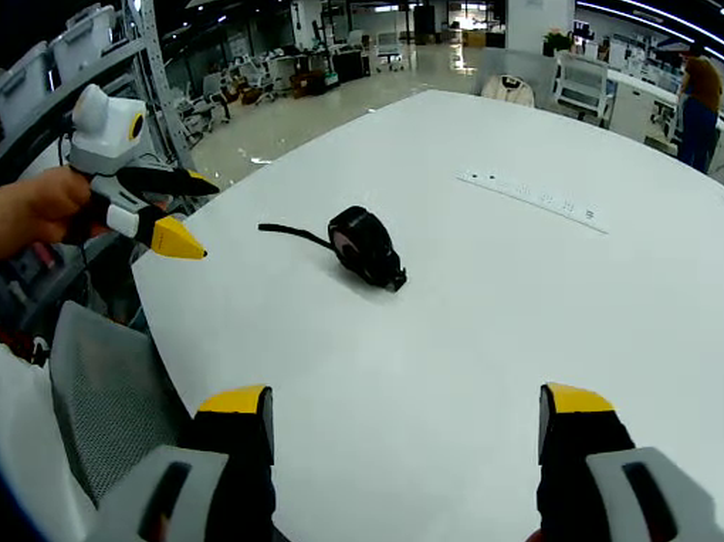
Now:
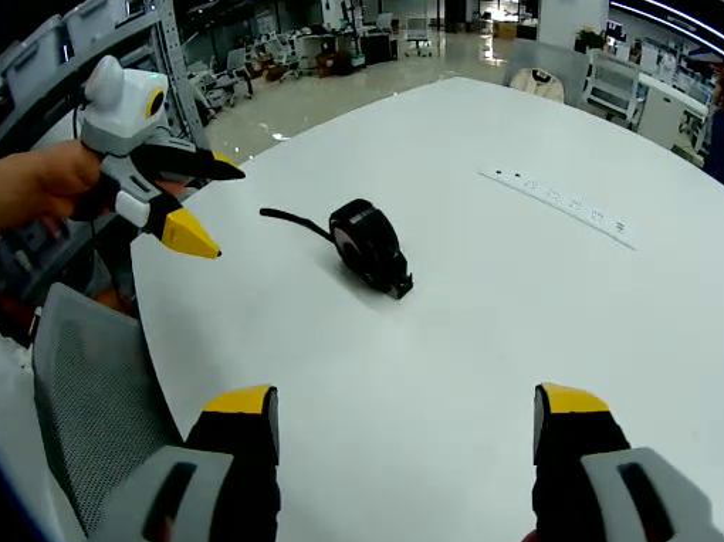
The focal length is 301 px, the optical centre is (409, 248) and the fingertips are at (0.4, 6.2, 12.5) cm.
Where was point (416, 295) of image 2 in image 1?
[410, 291]
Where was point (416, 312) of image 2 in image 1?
[412, 308]
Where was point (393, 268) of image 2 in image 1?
[388, 265]
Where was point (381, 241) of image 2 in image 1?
[377, 241]
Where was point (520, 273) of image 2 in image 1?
[502, 263]
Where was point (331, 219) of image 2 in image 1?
[330, 225]
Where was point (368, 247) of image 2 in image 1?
[366, 246]
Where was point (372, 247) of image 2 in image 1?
[370, 245]
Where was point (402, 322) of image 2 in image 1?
[399, 318]
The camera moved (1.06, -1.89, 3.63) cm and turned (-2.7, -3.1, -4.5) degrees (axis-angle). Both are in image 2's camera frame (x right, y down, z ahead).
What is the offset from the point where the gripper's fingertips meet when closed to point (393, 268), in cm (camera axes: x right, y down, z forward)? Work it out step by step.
Same point in image 1: (388, 265)
Lens distortion: small
With the camera's turn undone = (388, 265) rotated by (2.7, 3.1, 4.5) degrees = (404, 250)
Disparity in y = 250 - 268 = -18 px
Pixels from centre = 250 - 248 = 2 px
Depth = (focal length · move down - pixels from centre · move ahead) / disparity = (301 · (-1.89) - 2 · 3.63) / (-18) = (-568.89 - 7.26) / (-18) = -576.15 / (-18) = 32.0 cm
Right of the camera = (x - centre x) · depth / focal length = (393 - 409) · 32.0 / 301 = -1.7 cm
Down from the camera = (y - centre y) · depth / focal length = (268 - 248) · 32.0 / 301 = 2.1 cm
Offset = (right, down, depth) - fingertips = (-1.7, 2.1, 32.0) - (0.4, 6.2, 12.5) = (-2.1, -4.1, 19.5) cm
Between the fingers? no
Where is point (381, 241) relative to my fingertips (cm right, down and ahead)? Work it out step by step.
Same point in image 1: (377, 241)
Lens distortion: small
With the camera's turn undone = (377, 241) rotated by (2.7, 3.1, 4.5) degrees = (395, 225)
Disparity in y = 225 - 241 = -16 px
Pixels from centre = 225 - 248 = -23 px
Depth = (focal length · move down - pixels from centre · move ahead) / disparity = (301 · (-1.89) - (-23) · 3.63) / (-16) = (-568.89 - (-83.49)) / (-16) = -485.4 / (-16) = 30.3 cm
Right of the camera = (x - centre x) · depth / focal length = (381 - 409) · 30.3 / 301 = -2.8 cm
Down from the camera = (y - centre y) · depth / focal length = (241 - 248) · 30.3 / 301 = -0.7 cm
Offset = (right, down, depth) - fingertips = (-2.8, -0.7, 30.3) - (0.4, 6.2, 12.5) = (-3.2, -6.9, 17.8) cm
Between the fingers? no
